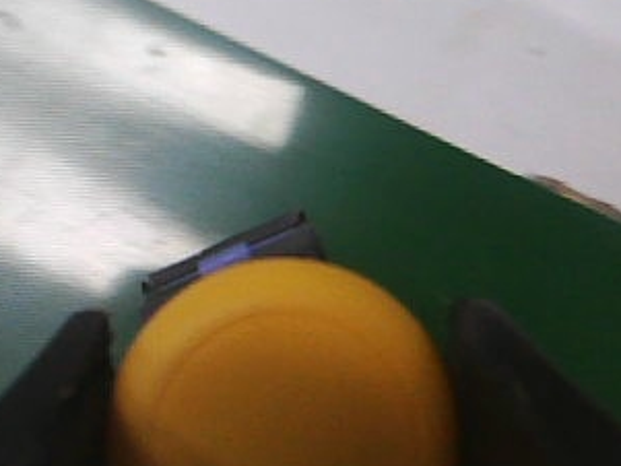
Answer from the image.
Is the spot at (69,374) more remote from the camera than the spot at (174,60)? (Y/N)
N
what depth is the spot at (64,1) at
26.4 centimetres
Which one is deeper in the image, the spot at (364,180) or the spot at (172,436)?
The spot at (364,180)
